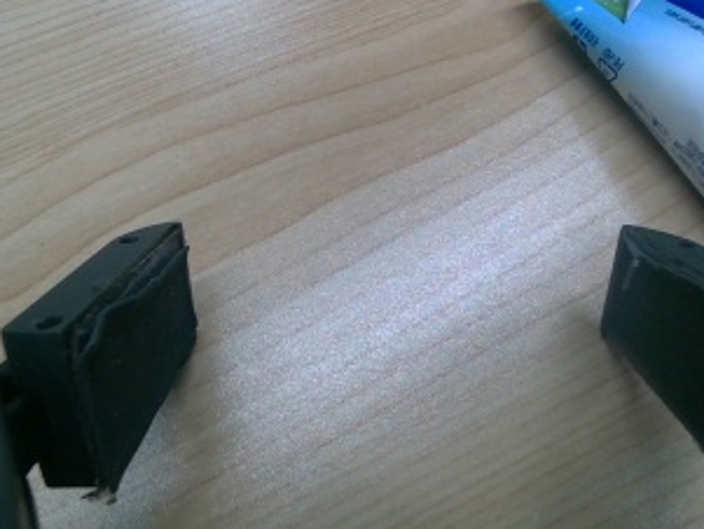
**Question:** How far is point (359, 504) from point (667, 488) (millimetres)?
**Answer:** 56 mm

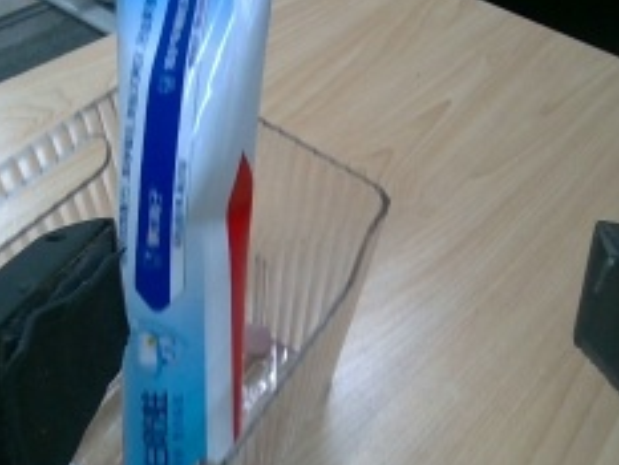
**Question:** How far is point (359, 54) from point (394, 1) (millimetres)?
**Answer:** 90 mm

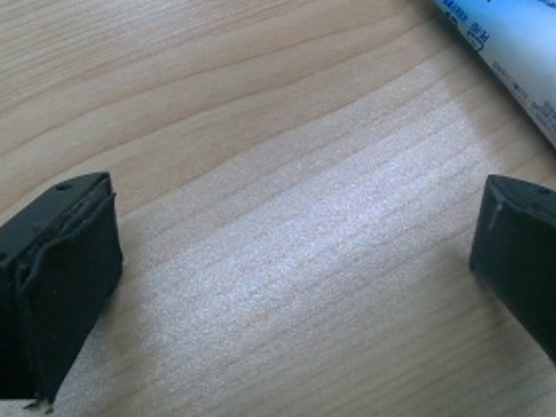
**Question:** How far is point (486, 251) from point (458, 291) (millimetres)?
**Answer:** 18 mm

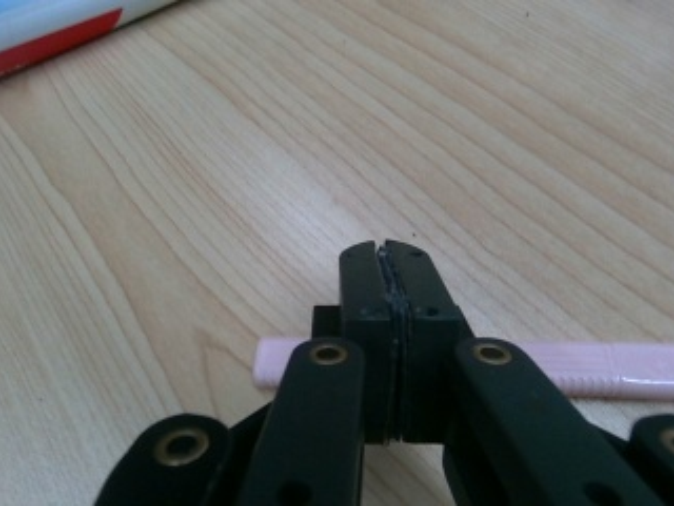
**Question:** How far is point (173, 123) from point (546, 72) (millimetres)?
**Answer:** 133 mm

